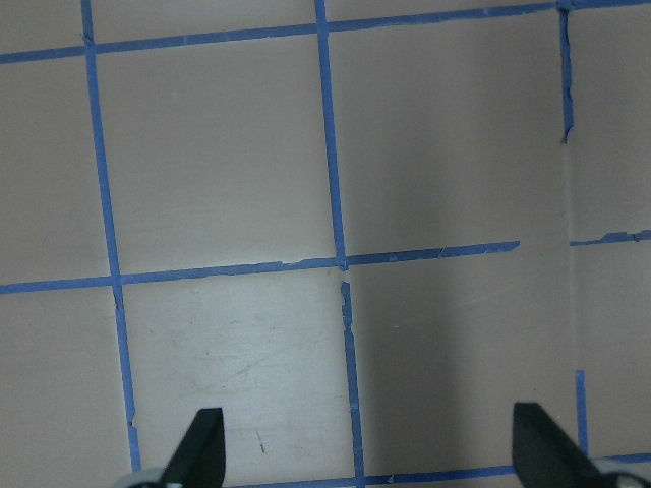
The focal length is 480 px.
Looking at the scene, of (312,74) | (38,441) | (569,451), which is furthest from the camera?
(38,441)

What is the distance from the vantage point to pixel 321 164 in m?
0.484

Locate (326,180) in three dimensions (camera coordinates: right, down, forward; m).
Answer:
(-0.008, -0.064, 0.485)

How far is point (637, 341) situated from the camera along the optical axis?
1.614 feet

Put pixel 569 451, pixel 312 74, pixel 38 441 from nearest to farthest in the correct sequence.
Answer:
pixel 569 451 < pixel 312 74 < pixel 38 441

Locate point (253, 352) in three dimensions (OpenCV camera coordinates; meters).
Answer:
(-0.084, 0.115, 0.498)

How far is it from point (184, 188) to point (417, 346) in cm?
29.0

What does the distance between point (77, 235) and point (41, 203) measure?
49 mm

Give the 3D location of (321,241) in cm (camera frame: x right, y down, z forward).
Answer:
(-1.2, -0.1, 49.0)

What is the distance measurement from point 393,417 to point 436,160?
27.2 centimetres

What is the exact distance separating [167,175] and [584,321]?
45.5 centimetres

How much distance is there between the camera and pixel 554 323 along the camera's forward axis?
0.492 meters

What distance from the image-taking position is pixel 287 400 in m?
0.501

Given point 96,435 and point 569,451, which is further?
point 96,435

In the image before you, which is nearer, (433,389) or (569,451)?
(569,451)

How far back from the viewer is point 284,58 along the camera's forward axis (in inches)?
18.73

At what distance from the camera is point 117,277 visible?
1.624ft

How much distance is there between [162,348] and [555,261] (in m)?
0.418

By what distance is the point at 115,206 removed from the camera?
1.607 feet

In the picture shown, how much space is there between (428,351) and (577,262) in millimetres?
177

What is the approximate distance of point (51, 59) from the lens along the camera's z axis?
18.80 inches

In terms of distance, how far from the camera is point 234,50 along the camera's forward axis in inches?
18.71
